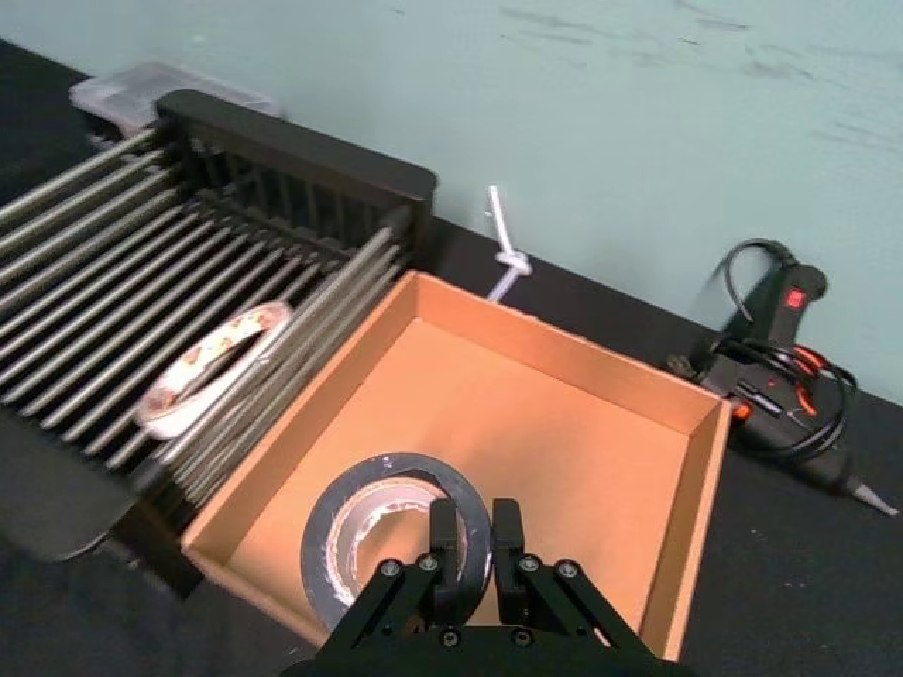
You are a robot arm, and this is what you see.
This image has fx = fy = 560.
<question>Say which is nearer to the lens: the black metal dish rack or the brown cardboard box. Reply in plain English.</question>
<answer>Going with the brown cardboard box.</answer>
